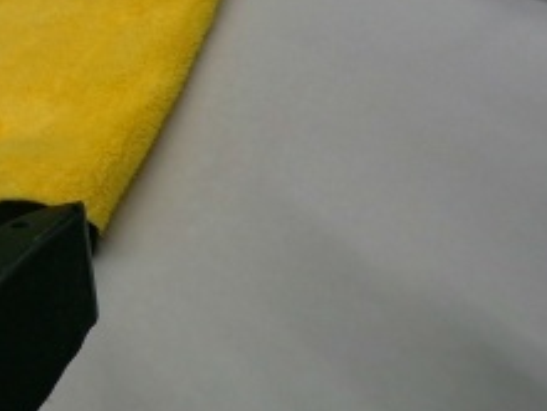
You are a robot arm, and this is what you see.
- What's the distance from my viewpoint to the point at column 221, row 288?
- Looking through the camera, the point at column 221, row 288 is about 157 mm away.
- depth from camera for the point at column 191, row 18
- Looking through the camera, the point at column 191, row 18 is about 213 mm away.
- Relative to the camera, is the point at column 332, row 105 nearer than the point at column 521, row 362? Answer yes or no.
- no
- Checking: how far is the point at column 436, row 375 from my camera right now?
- Relative to the camera, the point at column 436, row 375 sits at a depth of 130 mm.
